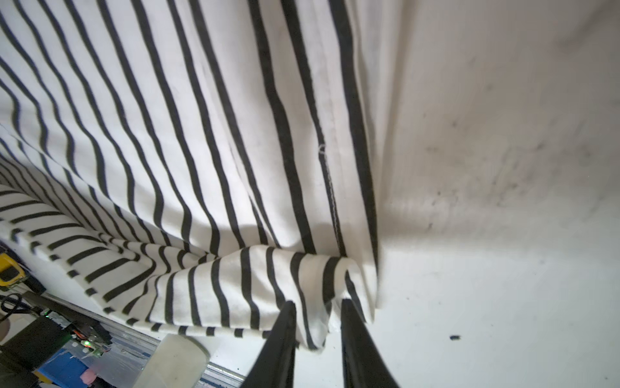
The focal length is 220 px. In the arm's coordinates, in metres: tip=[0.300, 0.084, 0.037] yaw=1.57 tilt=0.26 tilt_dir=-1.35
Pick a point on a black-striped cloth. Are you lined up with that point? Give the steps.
Black-striped cloth: pixel (186, 178)
Spot straight below the gripper: (319, 296)
Gap right in the image ≈ -0.084 m
Gap up in the image ≈ 0.036 m
Image right, in the arm's axes = (cos(yaw), sin(yaw)) = (cos(1.57), sin(1.57)) = (0.001, 1.000)
Image up, in the arm's axes = (-sin(yaw), cos(yaw)) = (-1.000, 0.001)
Move = gap right × image right + gap up × image up = -0.084 × (0.001, 1.000) + 0.036 × (-1.000, 0.001) = (-0.036, -0.084) m
New position = tip + move = (0.300, 0.084) + (-0.036, -0.084) = (0.264, 0.000) m
Distance to move = √((-0.036)² + (-0.084)²) = 0.091 m
Lined up (within 0.02 m)? 0.091 ≥ 0.02, so no
